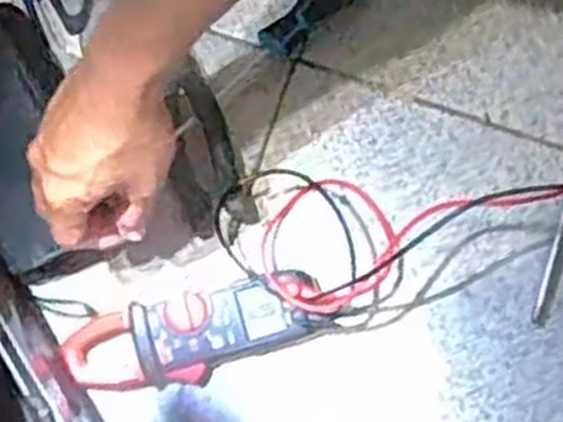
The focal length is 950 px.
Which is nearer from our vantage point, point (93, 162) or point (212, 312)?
point (93, 162)

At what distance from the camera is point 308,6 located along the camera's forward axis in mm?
685

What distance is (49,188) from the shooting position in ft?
1.794

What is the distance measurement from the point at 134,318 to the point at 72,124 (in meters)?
0.195

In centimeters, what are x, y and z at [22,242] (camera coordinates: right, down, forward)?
(-17.7, 2.1, 65.2)

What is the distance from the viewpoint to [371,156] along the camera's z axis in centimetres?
70.0

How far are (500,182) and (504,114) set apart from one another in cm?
5.0

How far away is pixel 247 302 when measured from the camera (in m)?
0.667

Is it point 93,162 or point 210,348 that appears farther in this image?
point 210,348

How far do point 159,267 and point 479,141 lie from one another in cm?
25.0

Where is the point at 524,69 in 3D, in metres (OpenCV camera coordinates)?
(0.179, -0.104, 0.701)

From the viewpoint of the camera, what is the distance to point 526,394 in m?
0.685

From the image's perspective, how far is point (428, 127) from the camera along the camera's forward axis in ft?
2.302

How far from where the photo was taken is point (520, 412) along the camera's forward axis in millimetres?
684

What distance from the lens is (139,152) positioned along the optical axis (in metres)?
0.526

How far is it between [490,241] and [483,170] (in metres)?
0.051

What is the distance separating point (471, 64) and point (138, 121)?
0.970ft

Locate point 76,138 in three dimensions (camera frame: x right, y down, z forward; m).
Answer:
(-0.114, -0.040, 0.527)

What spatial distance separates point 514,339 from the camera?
688 mm

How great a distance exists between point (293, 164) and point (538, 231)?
0.183 meters
